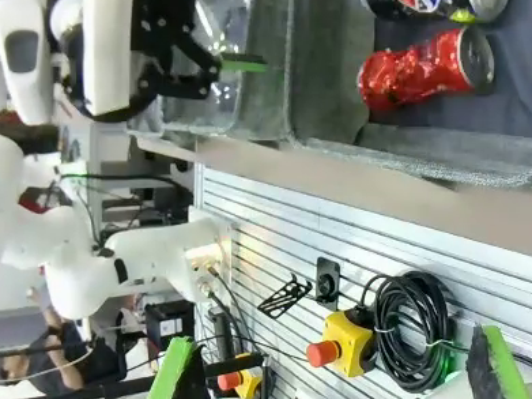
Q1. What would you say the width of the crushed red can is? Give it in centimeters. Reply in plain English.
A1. Probably around 4.6cm.

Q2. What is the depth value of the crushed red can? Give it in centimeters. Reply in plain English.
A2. 36.5cm from the camera.

